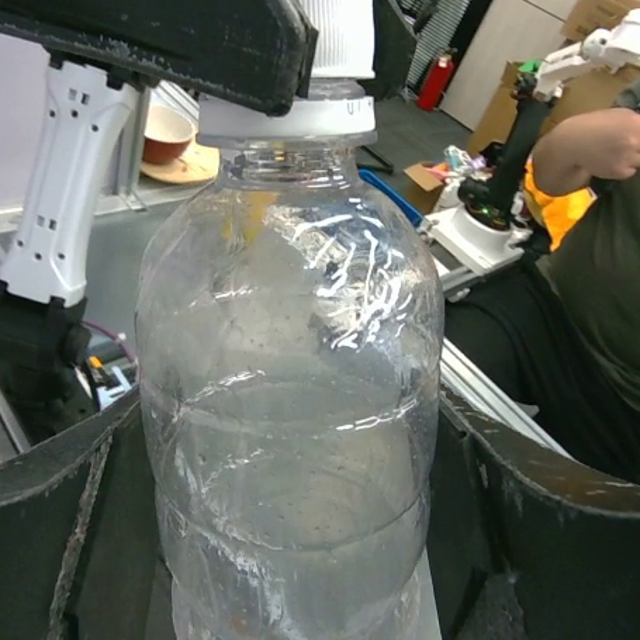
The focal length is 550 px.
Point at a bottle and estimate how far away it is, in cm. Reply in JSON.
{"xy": [290, 303], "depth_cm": 8.5}
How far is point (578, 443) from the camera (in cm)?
95.7
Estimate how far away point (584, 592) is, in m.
0.061
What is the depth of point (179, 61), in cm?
9.1
